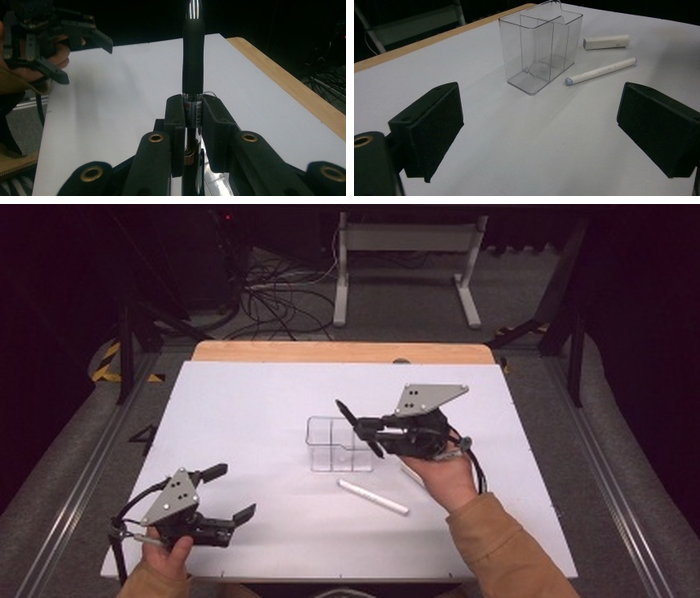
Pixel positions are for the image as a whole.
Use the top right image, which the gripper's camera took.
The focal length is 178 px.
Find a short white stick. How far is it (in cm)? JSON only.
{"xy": [605, 40], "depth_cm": 35.8}
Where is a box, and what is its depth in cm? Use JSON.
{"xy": [539, 45], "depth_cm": 22.4}
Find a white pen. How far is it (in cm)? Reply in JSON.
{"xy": [600, 71], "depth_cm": 29.4}
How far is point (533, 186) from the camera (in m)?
0.17
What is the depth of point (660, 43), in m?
0.38
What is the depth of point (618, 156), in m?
0.19
